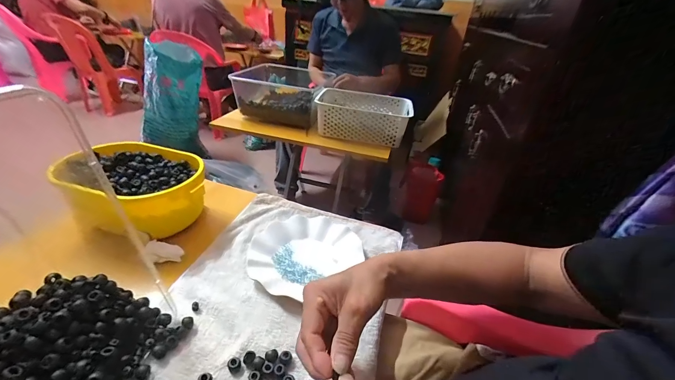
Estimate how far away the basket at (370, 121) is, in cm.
102.4
